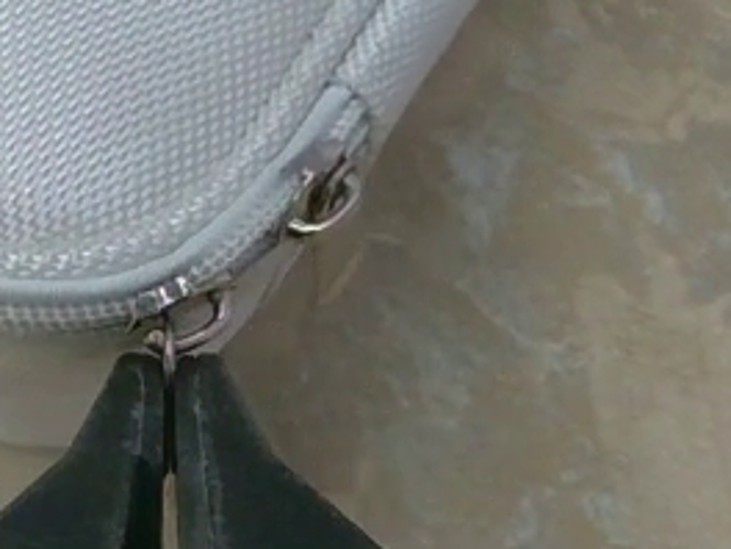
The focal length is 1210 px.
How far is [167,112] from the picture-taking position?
0.133 metres

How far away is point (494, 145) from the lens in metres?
0.256

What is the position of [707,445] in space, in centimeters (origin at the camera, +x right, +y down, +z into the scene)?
(6.6, 3.3, 24.9)

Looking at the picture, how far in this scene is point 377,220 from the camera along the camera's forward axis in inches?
9.56

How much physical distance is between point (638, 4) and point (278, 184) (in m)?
0.168

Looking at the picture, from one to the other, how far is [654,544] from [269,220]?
0.138 m

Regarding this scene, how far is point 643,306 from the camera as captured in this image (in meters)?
0.254

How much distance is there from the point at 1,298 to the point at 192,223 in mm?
22

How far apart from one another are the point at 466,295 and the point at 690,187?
5.8cm

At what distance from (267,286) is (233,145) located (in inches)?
0.71

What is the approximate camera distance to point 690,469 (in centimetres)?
24.6

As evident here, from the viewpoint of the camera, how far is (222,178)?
0.132 m

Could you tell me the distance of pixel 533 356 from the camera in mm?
244

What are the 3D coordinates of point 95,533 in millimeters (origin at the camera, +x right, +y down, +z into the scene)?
(-20, 19, 88)

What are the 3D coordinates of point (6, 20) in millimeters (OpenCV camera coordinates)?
(-41, -29, 131)

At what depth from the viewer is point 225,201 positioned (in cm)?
13.1

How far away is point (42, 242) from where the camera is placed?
0.125 metres
